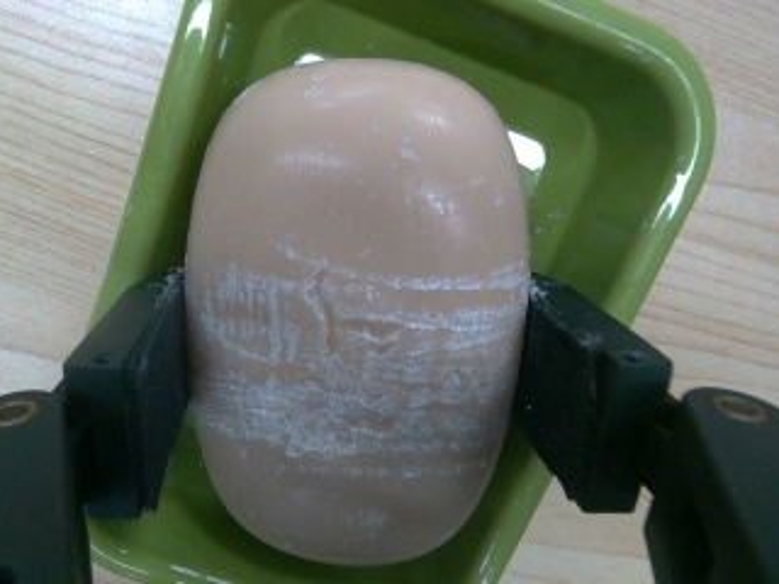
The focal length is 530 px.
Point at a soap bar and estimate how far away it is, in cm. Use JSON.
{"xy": [359, 302], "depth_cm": 7.3}
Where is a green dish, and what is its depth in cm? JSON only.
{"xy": [653, 135], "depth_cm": 9.6}
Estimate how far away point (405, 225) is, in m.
0.072
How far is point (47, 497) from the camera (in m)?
0.052
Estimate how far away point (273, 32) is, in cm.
10.6
